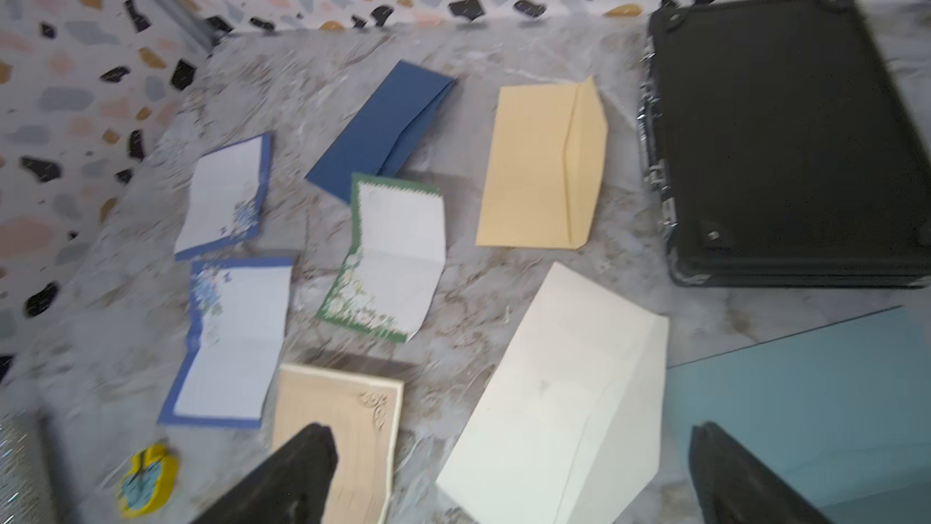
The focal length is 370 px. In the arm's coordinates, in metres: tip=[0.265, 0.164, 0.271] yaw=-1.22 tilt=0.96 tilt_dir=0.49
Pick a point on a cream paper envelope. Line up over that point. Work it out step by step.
Cream paper envelope: pixel (552, 461)
Where the gripper would land: (573, 442)
Offset right in the image ≈ -0.019 m
Offset up in the image ≈ -0.013 m
Image right, in the arm's axes = (cos(yaw), sin(yaw)) = (cos(-1.22), sin(-1.22)) = (0.344, -0.939)
Image up, in the arm's axes = (-sin(yaw), cos(yaw)) = (0.939, 0.344)
Move = offset right × image right + offset up × image up = -0.019 × (0.344, -0.939) + (-0.013) × (0.939, 0.344) = (-0.019, 0.013) m
Goal = tip + move = (0.265, 0.164) + (-0.019, 0.013) = (0.246, 0.177) m
Distance to move = √((-0.019)² + 0.013²) = 0.023 m
Lined up before the move (within 0.02 m)? 0.023 ≥ 0.02, so no
